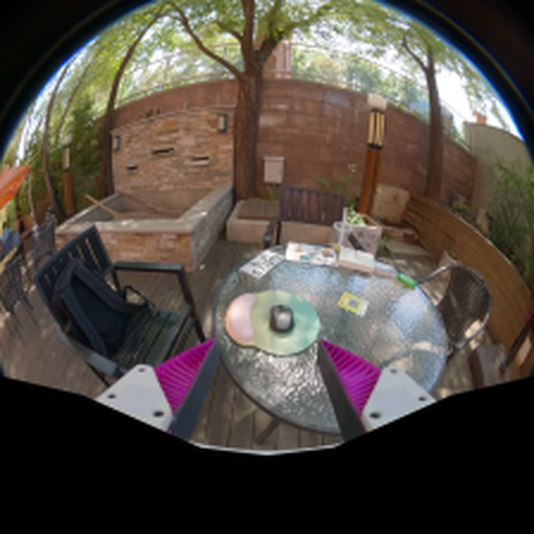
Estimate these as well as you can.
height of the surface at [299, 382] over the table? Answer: It's 0.000 meters up.
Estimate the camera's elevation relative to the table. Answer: The camera is at 0.409 meters.
